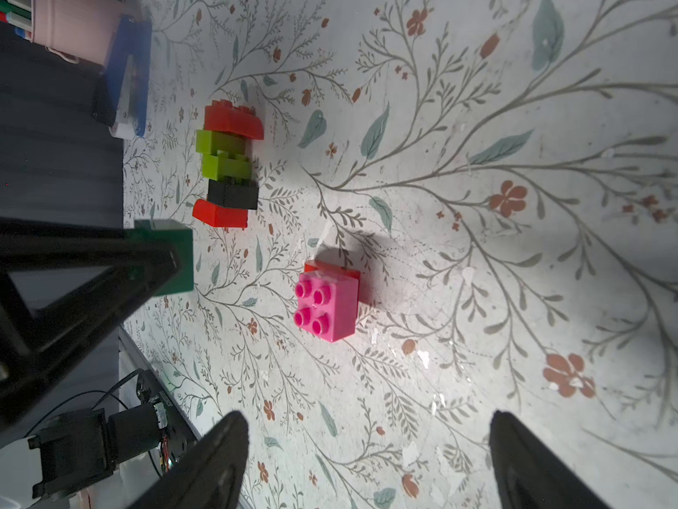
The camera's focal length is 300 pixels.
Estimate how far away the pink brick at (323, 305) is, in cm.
18.0
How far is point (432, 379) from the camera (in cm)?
17.2
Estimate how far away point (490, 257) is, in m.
0.148
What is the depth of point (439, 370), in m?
0.169
